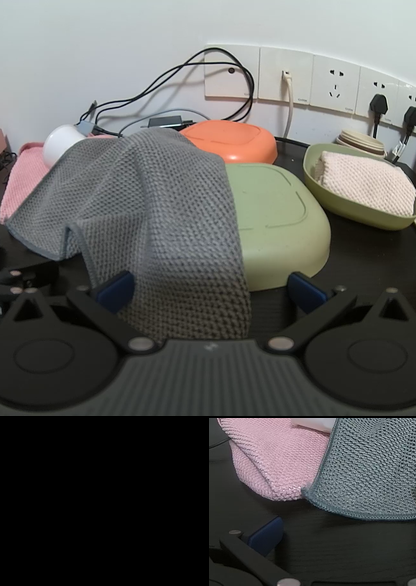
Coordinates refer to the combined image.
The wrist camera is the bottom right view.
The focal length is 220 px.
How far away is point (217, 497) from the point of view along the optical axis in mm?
200

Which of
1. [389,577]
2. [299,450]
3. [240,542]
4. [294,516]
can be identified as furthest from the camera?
[299,450]

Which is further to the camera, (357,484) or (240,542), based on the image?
(357,484)

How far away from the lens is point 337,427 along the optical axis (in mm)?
179

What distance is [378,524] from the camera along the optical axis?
15.7 cm

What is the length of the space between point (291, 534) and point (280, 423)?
0.131 metres

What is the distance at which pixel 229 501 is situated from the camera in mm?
194

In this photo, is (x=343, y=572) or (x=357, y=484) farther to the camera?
(x=357, y=484)

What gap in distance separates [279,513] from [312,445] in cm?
7.6

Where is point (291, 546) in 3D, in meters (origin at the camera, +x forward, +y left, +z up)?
(0.155, 0.015, -0.031)

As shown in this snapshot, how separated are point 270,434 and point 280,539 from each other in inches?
4.46

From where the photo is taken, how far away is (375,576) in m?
0.132

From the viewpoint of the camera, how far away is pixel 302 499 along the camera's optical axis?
0.602 ft

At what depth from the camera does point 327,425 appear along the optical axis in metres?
0.211

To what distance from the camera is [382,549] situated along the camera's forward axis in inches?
5.63

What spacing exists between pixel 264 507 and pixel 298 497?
34 millimetres

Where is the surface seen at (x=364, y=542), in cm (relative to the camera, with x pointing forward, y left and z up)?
(15.0, -3.5, -2.8)
